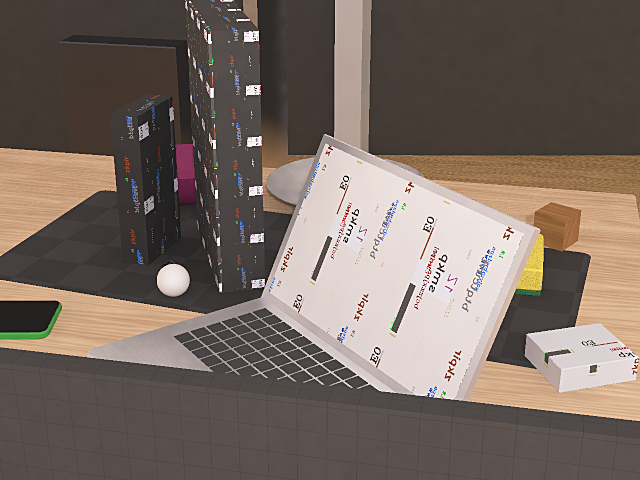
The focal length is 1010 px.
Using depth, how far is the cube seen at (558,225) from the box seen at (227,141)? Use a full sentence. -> The distance of the cube seen at (558,225) from the box seen at (227,141) is about 44.3 centimetres.
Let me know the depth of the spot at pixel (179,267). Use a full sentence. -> Relative to the camera, the spot at pixel (179,267) sits at a depth of 115.1 centimetres.
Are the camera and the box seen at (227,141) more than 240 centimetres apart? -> no
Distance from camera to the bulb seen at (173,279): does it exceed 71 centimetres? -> yes
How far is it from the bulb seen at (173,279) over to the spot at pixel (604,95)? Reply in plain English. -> Straight-line distance, the bulb seen at (173,279) to the spot at pixel (604,95): 307.1 centimetres.
